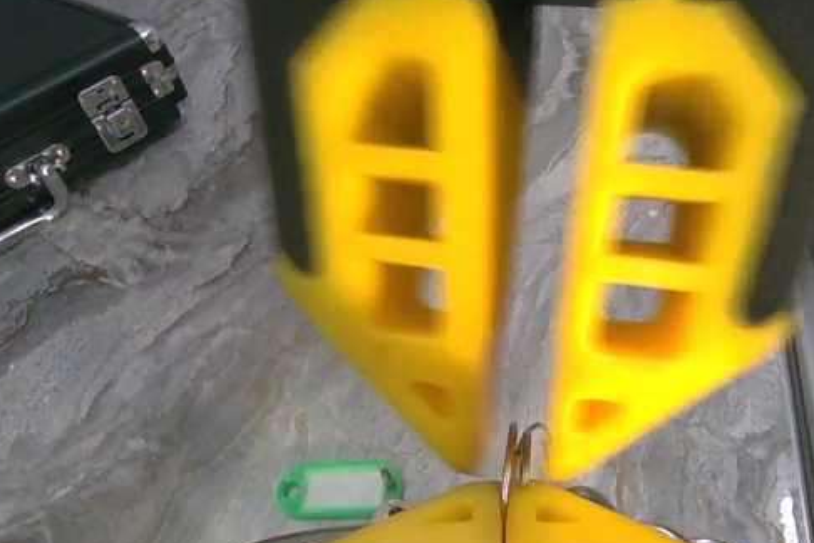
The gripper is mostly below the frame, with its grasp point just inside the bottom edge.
How far do the arm's fingertips sit from the black case located at (49, 71)?
A) 400 mm B) 828 mm
=> A
Does reaching the green tag located at (320, 490) mean moving the hand left or right?
A) right B) left
=> B
Is the green tag located at (320, 490) still farther away than 300 mm along the line the tool tip is pointing?
A) No B) Yes
=> A
